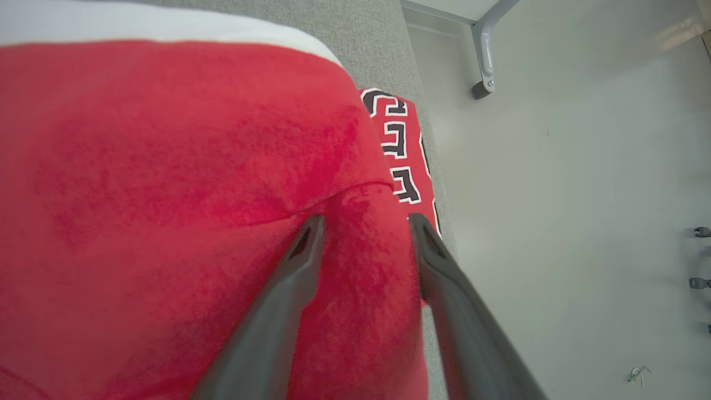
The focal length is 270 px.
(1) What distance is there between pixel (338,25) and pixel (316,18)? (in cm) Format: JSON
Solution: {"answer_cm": 1.8}
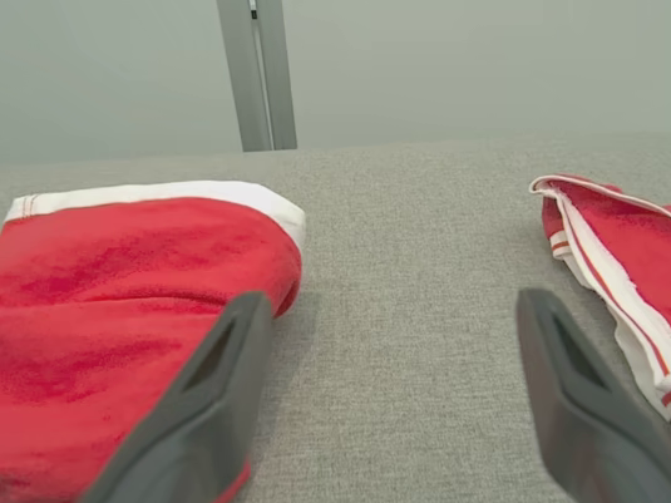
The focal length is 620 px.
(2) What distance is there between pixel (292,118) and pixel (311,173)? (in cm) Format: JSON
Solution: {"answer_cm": 31.5}
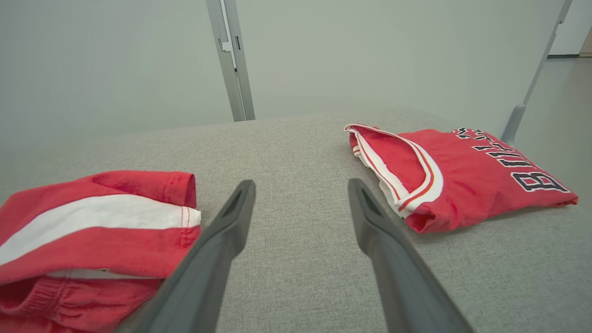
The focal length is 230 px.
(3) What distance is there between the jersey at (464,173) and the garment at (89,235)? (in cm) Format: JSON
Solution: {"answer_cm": 34.2}
